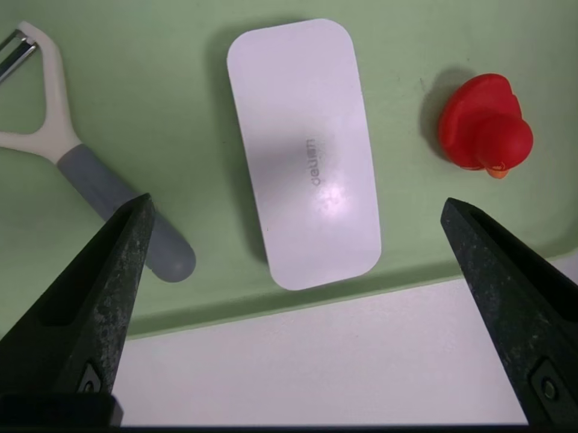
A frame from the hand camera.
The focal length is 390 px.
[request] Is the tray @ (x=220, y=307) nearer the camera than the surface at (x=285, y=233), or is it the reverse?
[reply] the surface at (x=285, y=233)
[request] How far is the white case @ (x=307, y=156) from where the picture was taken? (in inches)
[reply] ~7.3 inches
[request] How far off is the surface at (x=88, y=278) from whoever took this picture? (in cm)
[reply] ~8.4 centimeters
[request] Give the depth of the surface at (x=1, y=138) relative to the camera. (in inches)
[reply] ~7.0 inches
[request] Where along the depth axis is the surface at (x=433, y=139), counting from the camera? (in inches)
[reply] ~9.0 inches
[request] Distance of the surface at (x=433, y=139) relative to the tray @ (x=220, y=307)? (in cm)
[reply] ~15.7 centimeters
